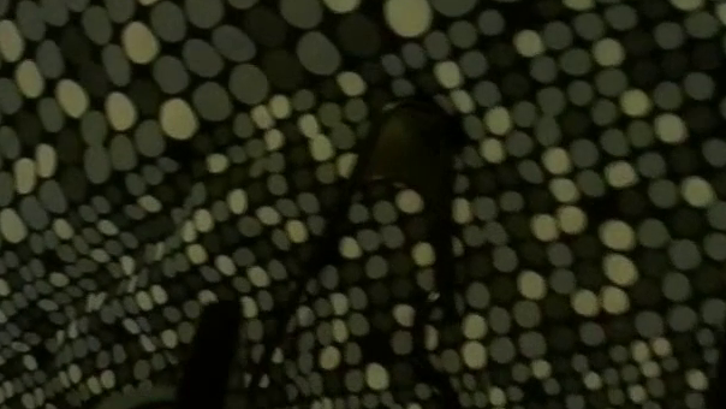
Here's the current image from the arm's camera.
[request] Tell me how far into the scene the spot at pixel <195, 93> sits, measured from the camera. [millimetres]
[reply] I'd estimate 475 millimetres.
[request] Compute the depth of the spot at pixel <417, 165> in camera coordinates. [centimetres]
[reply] Close to 42.5 centimetres.
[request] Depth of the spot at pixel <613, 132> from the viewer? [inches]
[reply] Roughly 15.1 inches.
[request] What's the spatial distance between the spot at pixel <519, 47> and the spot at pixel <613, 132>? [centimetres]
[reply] They're about 5.5 centimetres apart.
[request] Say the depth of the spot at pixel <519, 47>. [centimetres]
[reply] 39.4 centimetres, roughly.
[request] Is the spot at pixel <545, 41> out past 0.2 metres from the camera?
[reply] Yes.
